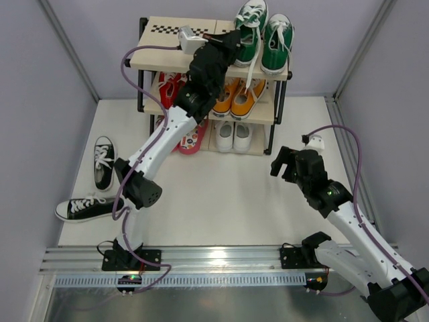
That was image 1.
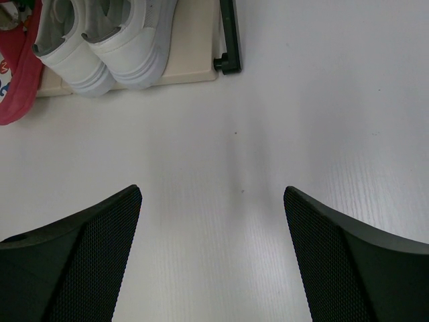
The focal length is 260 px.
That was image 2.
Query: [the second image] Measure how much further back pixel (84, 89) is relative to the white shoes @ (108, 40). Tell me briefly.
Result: Approximately 2.6 in.
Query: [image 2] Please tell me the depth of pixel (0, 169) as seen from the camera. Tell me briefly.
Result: Maybe 16.5 in.
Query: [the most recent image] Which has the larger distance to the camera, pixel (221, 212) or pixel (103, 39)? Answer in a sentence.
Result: Pixel (221, 212) sits farther back.
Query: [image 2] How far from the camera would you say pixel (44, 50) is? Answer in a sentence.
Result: The depth is 11.2 in.
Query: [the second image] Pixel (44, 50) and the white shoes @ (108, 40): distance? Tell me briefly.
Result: Around 3.7 in, point to point.
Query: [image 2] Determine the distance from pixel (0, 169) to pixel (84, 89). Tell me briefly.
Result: Close to 9.5 in.
